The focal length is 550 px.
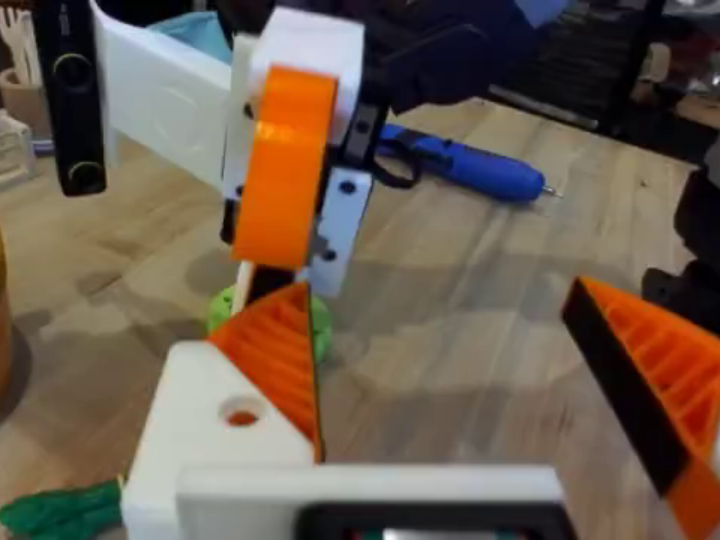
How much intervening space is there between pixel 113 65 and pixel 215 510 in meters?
0.248

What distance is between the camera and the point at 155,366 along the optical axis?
0.349 m

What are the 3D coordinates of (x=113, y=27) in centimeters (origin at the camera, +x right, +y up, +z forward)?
(-12.0, 11.8, 25.7)

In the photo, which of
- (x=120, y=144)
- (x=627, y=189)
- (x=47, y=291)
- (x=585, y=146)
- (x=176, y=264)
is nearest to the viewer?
(x=47, y=291)

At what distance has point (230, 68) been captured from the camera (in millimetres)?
255

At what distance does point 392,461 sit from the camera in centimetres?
33.3

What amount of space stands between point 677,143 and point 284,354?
1.721m

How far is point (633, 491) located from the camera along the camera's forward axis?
0.356 m

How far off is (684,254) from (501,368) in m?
0.332

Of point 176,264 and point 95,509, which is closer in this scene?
point 95,509

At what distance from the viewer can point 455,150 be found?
639 mm

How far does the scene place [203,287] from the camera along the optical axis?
42.2 cm

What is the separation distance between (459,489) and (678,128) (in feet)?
6.174

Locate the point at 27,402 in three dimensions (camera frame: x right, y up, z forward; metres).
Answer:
(-0.197, -0.079, 0.307)

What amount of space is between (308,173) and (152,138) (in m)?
0.170

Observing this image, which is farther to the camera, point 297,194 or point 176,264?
point 176,264

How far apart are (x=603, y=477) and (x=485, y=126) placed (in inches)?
23.42

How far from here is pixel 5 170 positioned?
0.474m

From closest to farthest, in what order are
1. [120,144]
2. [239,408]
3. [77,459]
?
1. [239,408]
2. [77,459]
3. [120,144]

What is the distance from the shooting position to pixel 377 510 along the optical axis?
0.265 feet

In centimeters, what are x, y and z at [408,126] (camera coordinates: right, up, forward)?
(6.8, 20.2, 78.4)

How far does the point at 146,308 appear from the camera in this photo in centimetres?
39.0

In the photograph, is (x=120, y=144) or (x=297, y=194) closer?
(x=297, y=194)
